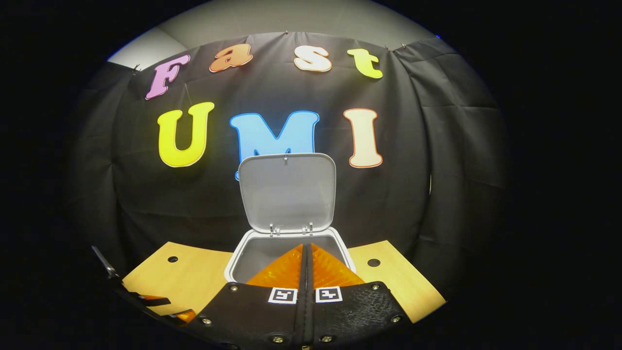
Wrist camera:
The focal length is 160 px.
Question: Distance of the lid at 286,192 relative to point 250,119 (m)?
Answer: About 0.374 m, straight-line.

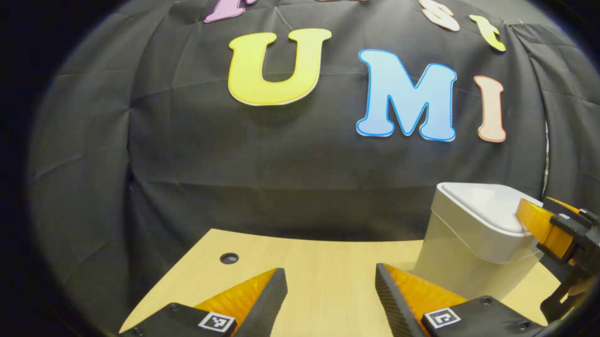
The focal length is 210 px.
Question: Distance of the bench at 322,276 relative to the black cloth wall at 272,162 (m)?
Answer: About 0.391 m, straight-line.

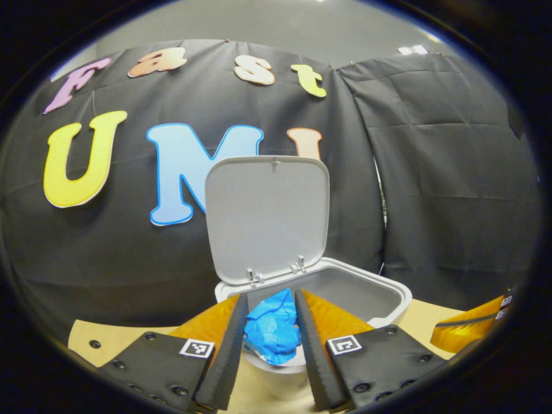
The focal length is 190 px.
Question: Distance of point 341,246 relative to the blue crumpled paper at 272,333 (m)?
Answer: About 0.739 m, straight-line.

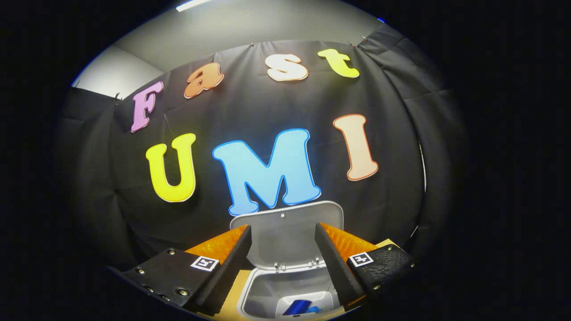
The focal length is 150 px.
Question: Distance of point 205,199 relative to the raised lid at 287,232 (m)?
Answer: About 0.372 m, straight-line.

